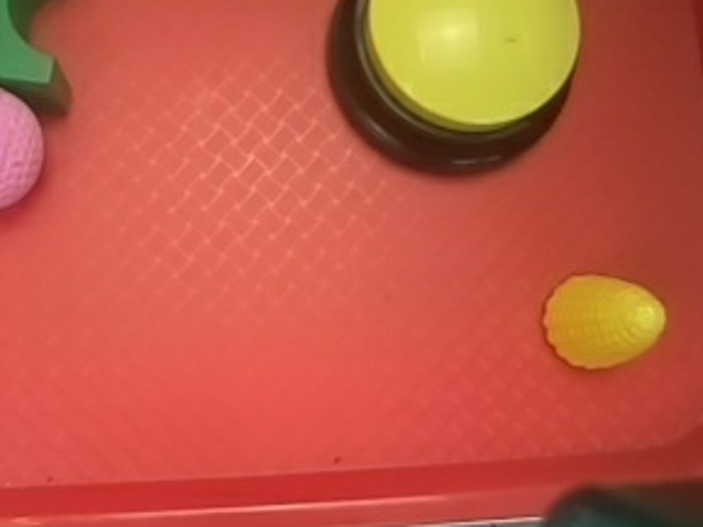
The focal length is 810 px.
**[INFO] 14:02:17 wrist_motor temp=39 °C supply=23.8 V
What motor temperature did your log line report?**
39 °C

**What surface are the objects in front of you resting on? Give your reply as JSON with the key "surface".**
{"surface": "red tray with a woven-look texture"}

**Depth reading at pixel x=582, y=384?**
301mm.

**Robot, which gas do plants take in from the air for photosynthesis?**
Carbon dioxide

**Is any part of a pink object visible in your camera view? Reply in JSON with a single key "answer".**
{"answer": "yes"}

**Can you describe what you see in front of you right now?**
I'm looking down at a red textured tray with a round yellow button-like object on a black base near the top. A small yellow piece with a bumpy, corn-like surface lies at the lower right, and a green block-like object and a pink rounded object are partly in view at the left. A dark, blurry shape shows at the bottom right edge.

